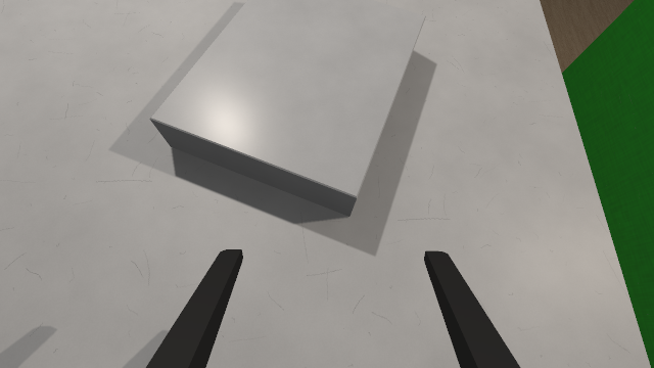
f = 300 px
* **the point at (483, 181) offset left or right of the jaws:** Right by 4.5 in
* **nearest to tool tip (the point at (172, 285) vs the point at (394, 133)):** The point at (172, 285)
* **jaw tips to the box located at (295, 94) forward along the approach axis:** 5.3 in
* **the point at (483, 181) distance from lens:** 9.1 in
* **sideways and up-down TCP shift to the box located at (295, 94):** Left by 1.0 in, then up by 1.0 in
